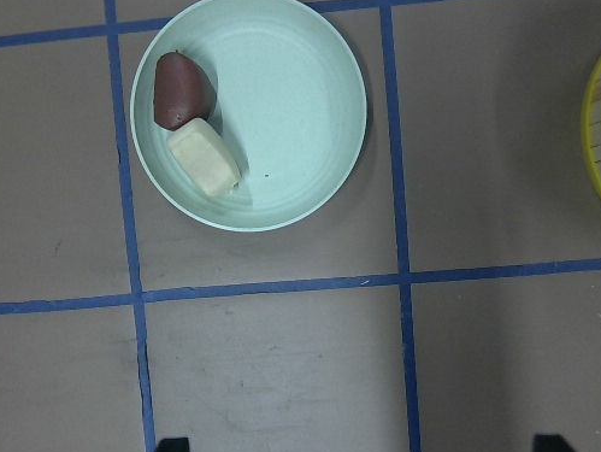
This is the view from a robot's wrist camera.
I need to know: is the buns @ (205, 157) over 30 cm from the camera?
Yes.
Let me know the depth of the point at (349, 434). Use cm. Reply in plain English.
49.5 cm.
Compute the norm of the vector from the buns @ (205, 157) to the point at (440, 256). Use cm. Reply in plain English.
Just about 21.7 cm.
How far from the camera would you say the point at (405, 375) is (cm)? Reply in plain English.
48.9 cm or so.
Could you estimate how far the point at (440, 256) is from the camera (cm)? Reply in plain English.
Roughly 48.4 cm from the viewpoint.
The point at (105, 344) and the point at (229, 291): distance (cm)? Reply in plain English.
Somewhere around 12.6 cm.
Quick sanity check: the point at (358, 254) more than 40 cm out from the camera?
Yes.
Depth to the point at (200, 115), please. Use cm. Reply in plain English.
Maybe 47.3 cm.
